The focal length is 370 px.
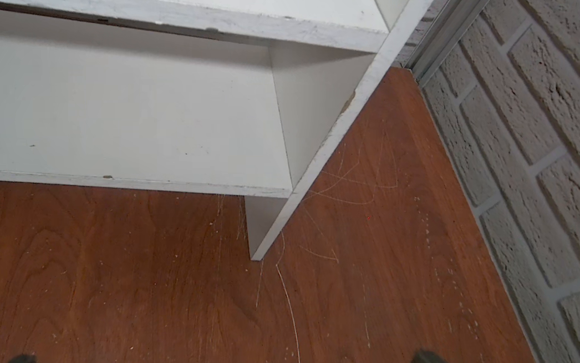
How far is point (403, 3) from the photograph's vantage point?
16.7 cm

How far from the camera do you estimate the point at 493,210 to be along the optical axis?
53.2 cm

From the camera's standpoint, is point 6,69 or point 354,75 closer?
point 354,75

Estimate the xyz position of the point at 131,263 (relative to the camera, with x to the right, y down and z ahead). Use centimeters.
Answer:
(-14.6, 7.0, 32.5)

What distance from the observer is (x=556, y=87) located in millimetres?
464

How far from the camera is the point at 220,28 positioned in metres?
0.158

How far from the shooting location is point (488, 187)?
0.543m

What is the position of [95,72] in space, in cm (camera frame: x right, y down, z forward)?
(-15.4, -8.0, 27.1)

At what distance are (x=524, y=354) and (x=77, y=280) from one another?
0.441 meters

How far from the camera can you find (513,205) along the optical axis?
50.6 centimetres

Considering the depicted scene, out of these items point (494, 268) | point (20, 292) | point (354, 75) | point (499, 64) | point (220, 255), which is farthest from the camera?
point (499, 64)

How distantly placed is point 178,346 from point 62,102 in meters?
0.204

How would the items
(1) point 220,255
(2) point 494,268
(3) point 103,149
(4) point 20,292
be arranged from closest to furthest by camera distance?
1. (3) point 103,149
2. (4) point 20,292
3. (1) point 220,255
4. (2) point 494,268

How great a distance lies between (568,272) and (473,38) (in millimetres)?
311

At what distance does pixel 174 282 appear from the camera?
0.331m

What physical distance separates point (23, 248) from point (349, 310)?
1.002 feet

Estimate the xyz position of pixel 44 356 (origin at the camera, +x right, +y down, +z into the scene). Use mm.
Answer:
(-190, 126, 266)

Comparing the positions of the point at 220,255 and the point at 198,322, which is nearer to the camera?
the point at 198,322

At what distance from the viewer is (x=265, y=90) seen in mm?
325

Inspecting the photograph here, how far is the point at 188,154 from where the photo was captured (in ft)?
0.862

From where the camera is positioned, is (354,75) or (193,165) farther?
(193,165)

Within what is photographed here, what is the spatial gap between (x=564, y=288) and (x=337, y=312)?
249mm

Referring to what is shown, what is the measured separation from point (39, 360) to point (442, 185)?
0.477 metres
